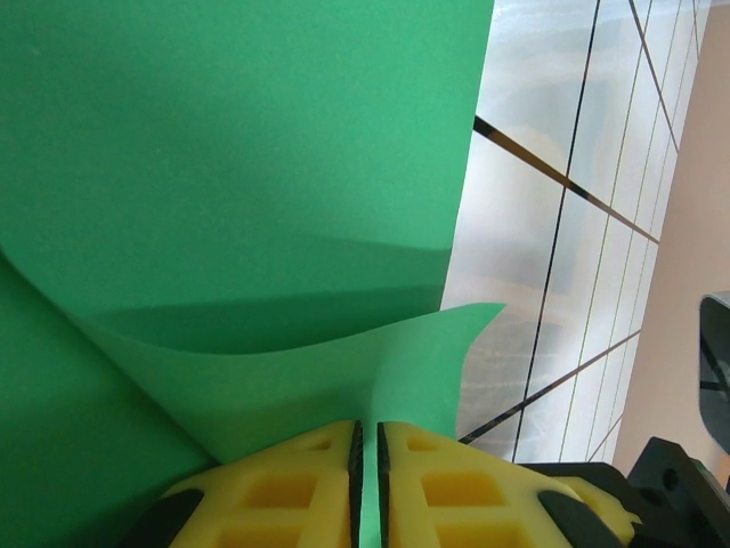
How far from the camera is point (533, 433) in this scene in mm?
226

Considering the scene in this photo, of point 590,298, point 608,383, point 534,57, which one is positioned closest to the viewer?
point 534,57

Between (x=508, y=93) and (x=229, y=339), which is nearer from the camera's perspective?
(x=229, y=339)

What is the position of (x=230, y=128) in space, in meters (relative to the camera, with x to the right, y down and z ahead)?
(-0.019, -0.021, 0.065)

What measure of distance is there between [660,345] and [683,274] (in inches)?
3.54

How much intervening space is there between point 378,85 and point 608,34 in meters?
0.177

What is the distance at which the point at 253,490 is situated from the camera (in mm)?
69

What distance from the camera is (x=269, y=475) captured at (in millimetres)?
70

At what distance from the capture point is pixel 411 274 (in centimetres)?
10.8

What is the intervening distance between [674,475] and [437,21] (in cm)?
14.3

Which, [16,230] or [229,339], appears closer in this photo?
[16,230]

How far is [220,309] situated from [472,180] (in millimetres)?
85

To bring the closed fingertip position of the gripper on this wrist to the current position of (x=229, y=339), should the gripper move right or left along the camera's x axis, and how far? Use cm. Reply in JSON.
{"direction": "left", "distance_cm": 2.2}

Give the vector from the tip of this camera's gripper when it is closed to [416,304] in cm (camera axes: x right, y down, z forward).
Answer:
(1.2, -2.7, 1.9)

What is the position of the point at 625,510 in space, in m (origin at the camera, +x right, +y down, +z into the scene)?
(0.071, 0.063, 0.121)

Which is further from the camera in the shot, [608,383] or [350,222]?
[608,383]

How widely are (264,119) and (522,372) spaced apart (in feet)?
0.541

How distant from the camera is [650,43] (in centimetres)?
27.9

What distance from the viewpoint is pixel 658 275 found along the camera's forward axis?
54.9 centimetres

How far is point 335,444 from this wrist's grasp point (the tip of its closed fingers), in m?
0.018

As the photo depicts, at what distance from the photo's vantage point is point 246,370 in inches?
2.78

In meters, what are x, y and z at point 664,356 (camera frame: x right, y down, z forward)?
(0.370, 0.098, 0.548)

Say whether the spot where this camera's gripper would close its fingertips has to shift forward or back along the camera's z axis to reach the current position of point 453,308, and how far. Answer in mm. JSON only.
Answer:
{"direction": "forward", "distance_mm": 27}

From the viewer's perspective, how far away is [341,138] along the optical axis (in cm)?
8.3

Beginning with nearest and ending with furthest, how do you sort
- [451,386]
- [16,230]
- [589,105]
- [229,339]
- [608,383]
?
[16,230], [229,339], [451,386], [589,105], [608,383]

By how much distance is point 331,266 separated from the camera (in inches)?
3.39

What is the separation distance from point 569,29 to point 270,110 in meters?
0.147
